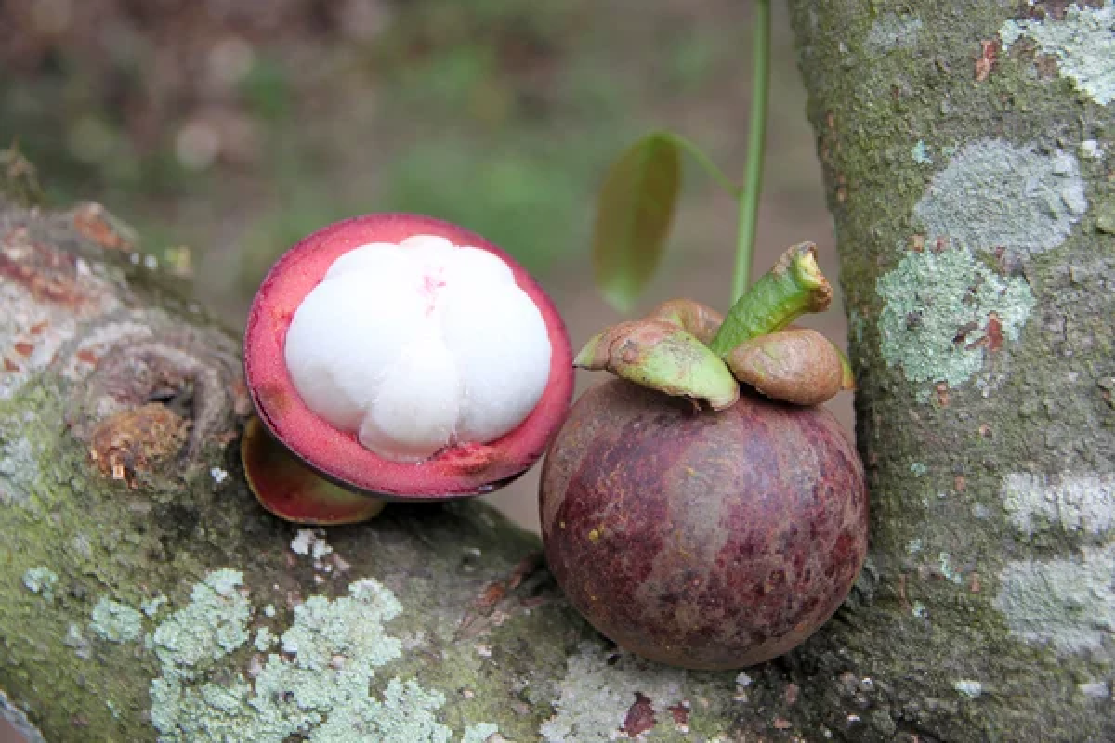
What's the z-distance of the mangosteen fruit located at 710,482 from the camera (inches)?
10.7 in
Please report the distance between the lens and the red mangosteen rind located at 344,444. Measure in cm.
30.2 cm
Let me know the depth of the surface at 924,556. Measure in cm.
27.6 cm
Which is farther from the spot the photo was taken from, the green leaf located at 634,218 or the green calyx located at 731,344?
the green leaf
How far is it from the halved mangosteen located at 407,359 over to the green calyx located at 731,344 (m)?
0.060 m
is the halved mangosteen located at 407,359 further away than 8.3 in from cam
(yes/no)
yes
